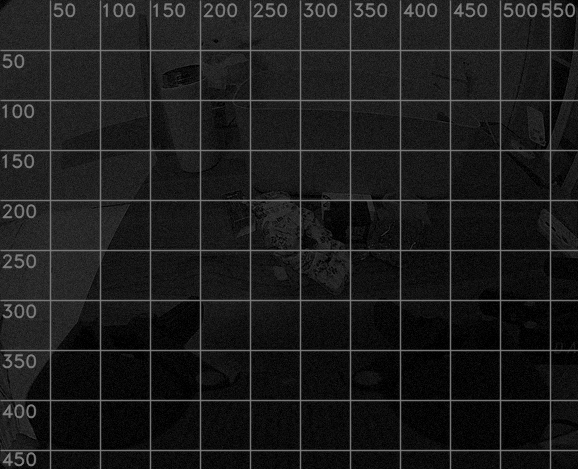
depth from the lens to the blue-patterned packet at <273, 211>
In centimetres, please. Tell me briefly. The blue-patterned packet at <273, 211> sits about 27.7 cm away.
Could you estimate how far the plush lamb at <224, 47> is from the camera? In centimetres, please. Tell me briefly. Estimated at 47.1 cm.
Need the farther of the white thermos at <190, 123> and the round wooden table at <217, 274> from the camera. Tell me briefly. I think the white thermos.
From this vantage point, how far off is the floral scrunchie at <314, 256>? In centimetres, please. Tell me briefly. 23.3 cm or so.
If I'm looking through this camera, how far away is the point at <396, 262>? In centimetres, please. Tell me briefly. It's roughly 24.2 cm from the lens.
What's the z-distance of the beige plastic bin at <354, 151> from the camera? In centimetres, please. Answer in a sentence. The camera is 26.5 cm from the beige plastic bin at <354, 151>.
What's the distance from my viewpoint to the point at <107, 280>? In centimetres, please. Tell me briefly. Its depth is about 24.3 cm.
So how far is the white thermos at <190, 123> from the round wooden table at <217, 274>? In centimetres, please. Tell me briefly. Close to 20.8 cm.
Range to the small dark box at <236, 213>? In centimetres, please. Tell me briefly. Roughly 27.5 cm from the viewpoint.
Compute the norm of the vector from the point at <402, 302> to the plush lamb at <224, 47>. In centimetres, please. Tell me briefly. Roughly 58.5 cm in a straight line.
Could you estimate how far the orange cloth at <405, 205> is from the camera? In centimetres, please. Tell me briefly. Maybe 27.5 cm.
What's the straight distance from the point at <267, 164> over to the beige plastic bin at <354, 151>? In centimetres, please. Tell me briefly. Close to 9.5 cm.
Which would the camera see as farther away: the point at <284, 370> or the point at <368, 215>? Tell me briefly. The farther one is the point at <368, 215>.
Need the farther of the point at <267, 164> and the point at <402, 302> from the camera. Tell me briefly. That's the point at <267, 164>.
